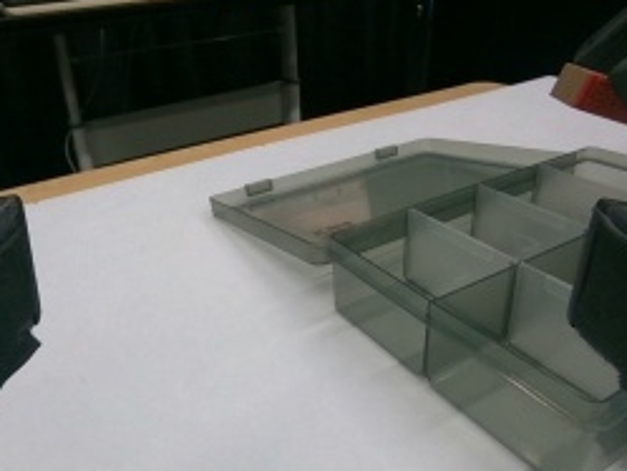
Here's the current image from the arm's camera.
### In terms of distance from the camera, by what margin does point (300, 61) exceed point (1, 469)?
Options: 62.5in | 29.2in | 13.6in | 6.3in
62.5in

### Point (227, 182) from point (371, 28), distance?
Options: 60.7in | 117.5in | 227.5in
60.7in

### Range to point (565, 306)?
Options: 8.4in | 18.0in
8.4in

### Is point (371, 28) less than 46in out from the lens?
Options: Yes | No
No

